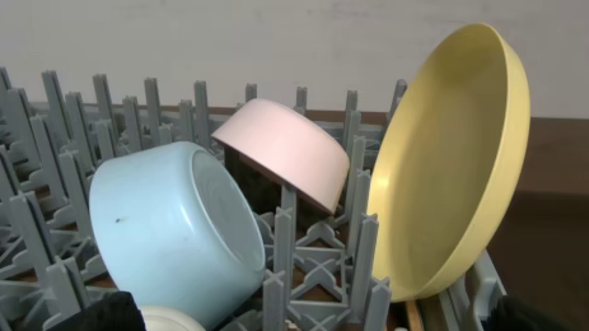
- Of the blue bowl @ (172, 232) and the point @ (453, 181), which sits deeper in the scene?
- the point @ (453, 181)
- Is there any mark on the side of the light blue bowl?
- Yes, there is a small dark speck on its side.
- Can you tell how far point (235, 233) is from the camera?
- 23.6 centimeters from the camera.
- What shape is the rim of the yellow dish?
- Round
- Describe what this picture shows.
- Light blue, pink and yellow dishes are propped up in a grey rack with upright pegs, in front of a pale wall.
